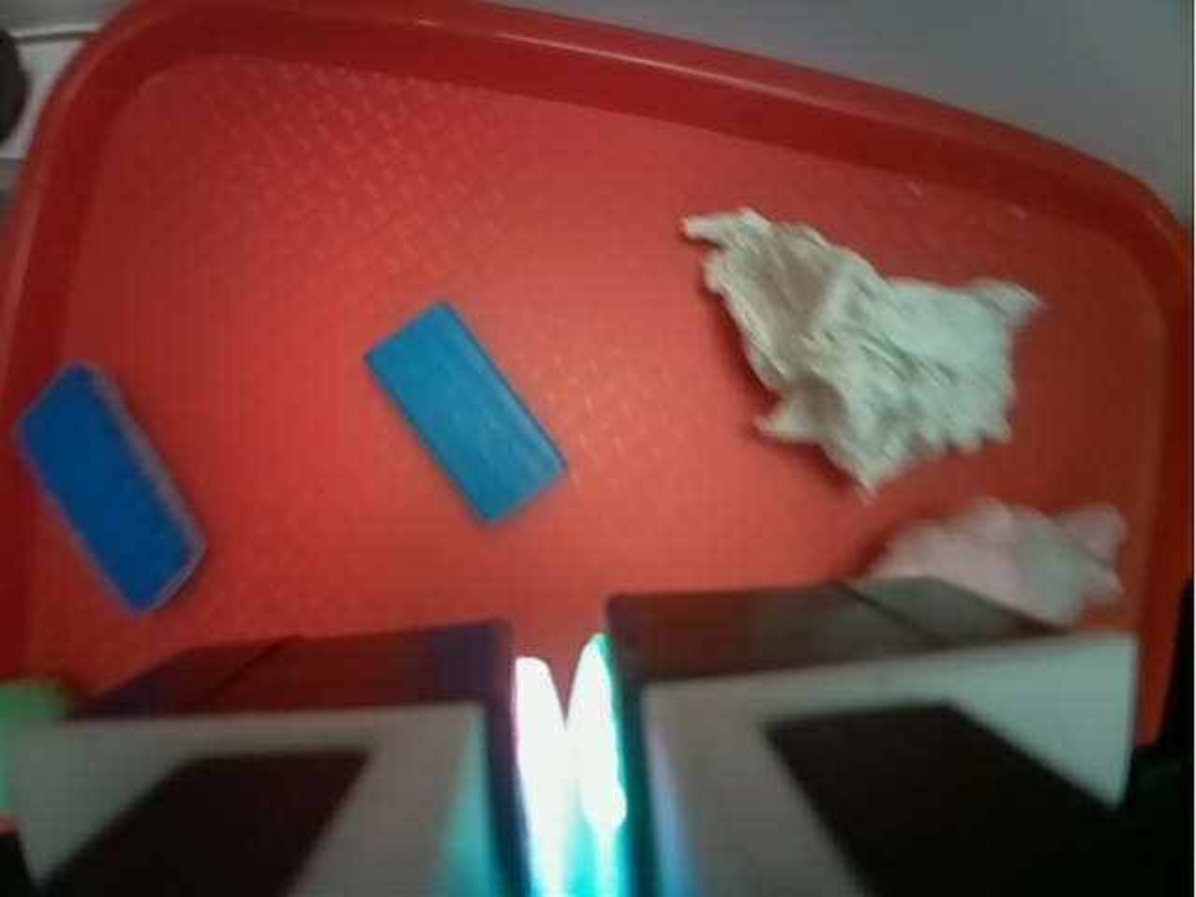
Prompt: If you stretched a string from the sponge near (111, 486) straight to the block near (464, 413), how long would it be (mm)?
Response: The distance is about 102 millimetres.

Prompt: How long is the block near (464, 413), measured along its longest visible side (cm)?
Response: It's about 6.1 centimetres long.

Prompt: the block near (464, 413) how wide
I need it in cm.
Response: I'd estimate 2.9 centimetres.

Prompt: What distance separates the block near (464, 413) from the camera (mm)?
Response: The depth is 176 millimetres.

